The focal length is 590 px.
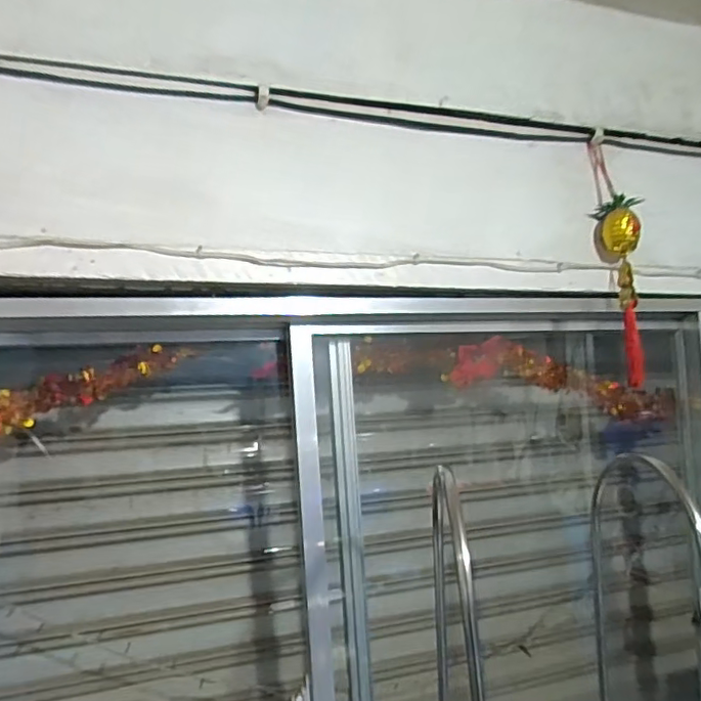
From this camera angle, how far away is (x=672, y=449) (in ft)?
3.56

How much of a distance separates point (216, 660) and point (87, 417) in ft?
1.51

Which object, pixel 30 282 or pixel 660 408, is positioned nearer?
pixel 30 282

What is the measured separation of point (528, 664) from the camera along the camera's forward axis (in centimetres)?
107.0

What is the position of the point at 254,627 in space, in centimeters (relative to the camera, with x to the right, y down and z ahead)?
(-16.6, 48.2, 99.9)

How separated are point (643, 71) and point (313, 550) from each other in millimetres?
949

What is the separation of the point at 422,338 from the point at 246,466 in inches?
14.81

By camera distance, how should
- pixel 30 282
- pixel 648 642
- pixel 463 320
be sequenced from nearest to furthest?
pixel 30 282, pixel 463 320, pixel 648 642

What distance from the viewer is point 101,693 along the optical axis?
914mm

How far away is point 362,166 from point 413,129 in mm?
113

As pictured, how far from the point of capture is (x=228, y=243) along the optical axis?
2.588ft

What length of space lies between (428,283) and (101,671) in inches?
31.30

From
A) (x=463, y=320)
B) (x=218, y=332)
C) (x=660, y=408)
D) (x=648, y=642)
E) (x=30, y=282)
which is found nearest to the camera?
(x=30, y=282)

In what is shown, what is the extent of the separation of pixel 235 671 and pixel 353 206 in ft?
2.57

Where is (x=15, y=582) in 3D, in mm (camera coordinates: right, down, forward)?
(-526, 367, 924)

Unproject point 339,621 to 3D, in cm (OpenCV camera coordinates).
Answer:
(-1.7, 40.6, 85.8)

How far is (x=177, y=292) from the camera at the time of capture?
31.59 inches

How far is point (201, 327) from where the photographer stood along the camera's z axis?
33.44 inches

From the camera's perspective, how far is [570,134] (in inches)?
38.31

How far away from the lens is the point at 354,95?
86.5 centimetres

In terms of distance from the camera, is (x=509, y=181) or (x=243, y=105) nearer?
(x=243, y=105)

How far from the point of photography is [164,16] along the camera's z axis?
2.676ft

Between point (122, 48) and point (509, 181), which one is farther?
point (509, 181)
